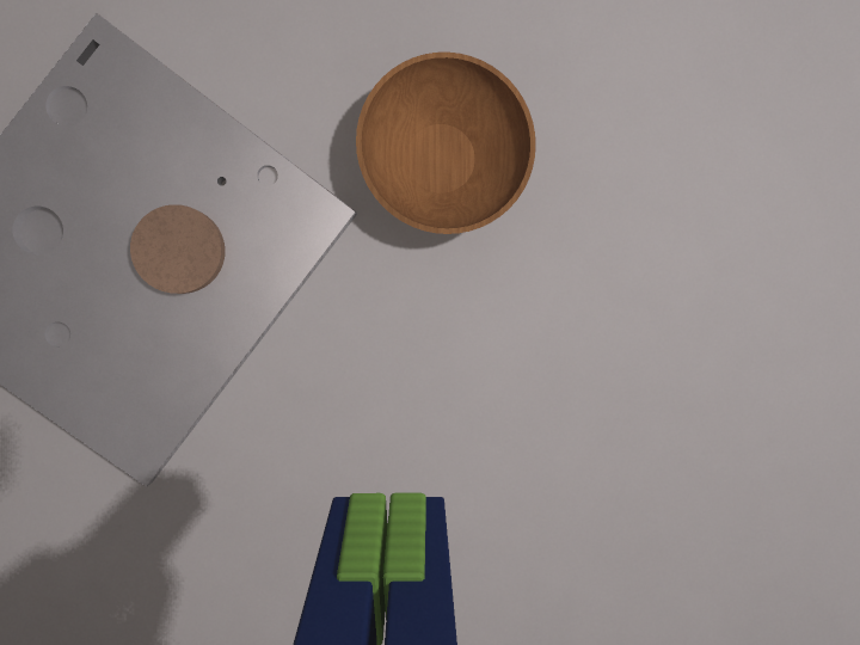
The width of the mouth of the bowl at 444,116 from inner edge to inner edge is 8 centimetres.
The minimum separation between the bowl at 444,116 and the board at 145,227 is 2 centimetres.
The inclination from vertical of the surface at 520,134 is 25°.
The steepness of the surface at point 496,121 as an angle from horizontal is 49°.
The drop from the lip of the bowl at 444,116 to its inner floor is 3 centimetres.
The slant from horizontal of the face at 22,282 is 0°.
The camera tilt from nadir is 5°.
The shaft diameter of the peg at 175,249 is 4 centimetres.
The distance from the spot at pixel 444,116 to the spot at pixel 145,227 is 16 centimetres.
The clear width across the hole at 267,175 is 1 centimetre.
